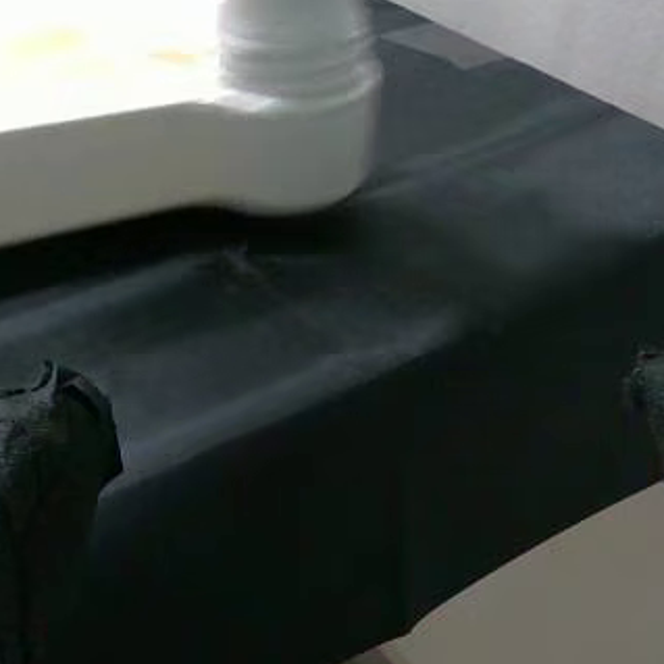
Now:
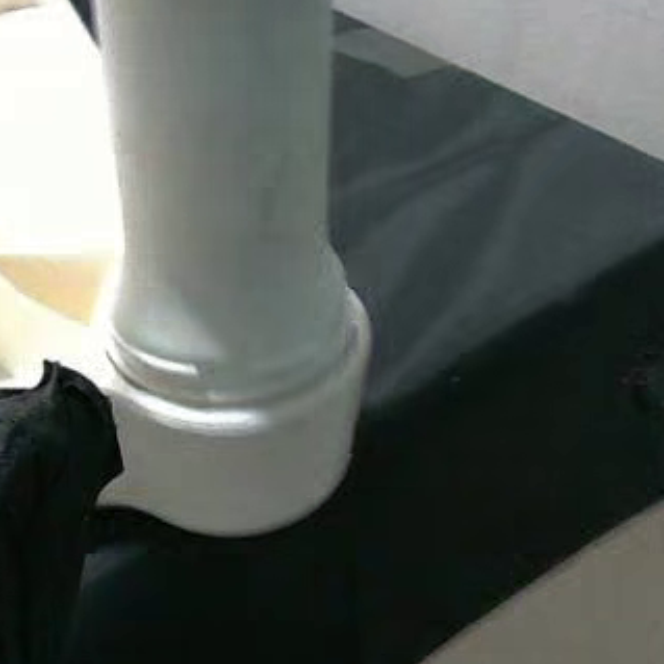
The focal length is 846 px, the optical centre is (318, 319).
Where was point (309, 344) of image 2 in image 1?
moved
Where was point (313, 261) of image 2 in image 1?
moved
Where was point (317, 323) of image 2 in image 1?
moved
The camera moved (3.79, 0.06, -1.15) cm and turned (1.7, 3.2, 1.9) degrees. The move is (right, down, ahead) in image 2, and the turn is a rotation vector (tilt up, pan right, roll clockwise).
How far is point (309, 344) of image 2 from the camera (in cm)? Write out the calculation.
Match in image 1: it moved, so can't triangulate
Estimated depth ~ 18.1 cm
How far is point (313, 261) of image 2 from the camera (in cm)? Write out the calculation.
Match in image 1: it moved, so can't triangulate
Estimated depth ~ 17.6 cm
